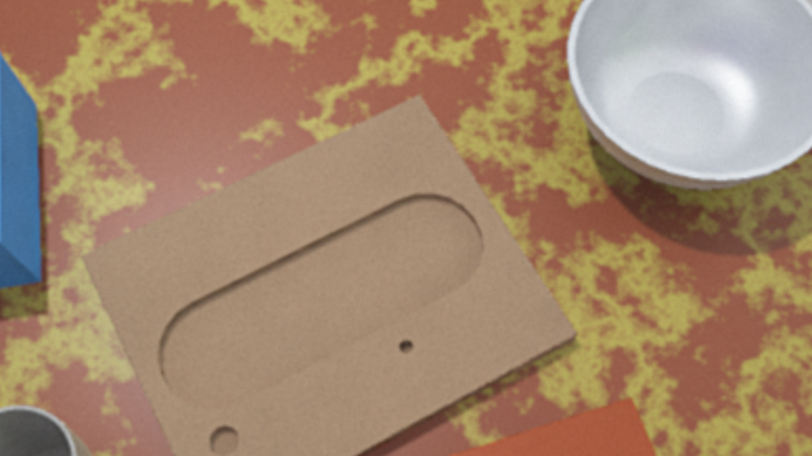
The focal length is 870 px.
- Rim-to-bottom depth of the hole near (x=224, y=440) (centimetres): 0.5
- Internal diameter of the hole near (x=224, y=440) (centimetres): 1.3
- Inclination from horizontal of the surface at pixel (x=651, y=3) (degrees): 60
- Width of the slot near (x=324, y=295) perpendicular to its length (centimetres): 5.4
